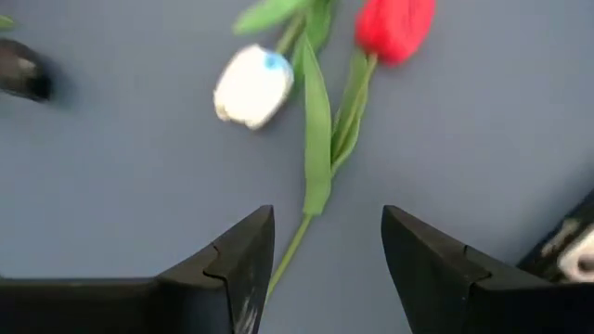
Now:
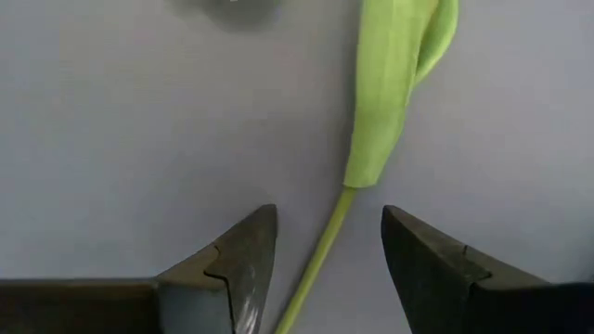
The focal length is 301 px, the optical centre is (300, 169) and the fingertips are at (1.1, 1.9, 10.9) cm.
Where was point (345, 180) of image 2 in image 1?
[305, 210]
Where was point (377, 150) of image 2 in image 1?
[319, 196]
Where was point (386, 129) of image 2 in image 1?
[323, 185]
